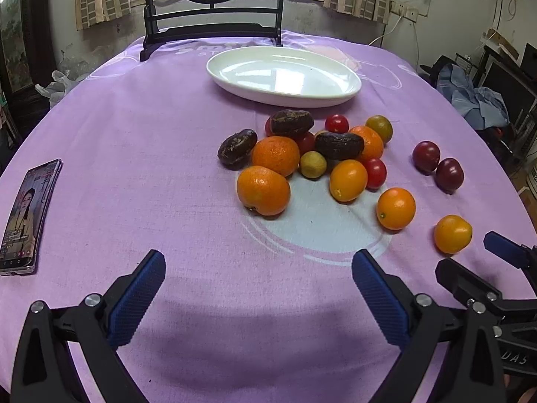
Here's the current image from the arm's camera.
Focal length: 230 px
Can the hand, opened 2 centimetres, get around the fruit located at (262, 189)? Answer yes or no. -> No.
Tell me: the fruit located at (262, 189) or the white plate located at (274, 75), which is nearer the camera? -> The fruit.
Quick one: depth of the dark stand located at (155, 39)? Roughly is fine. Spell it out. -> Forty-eight centimetres.
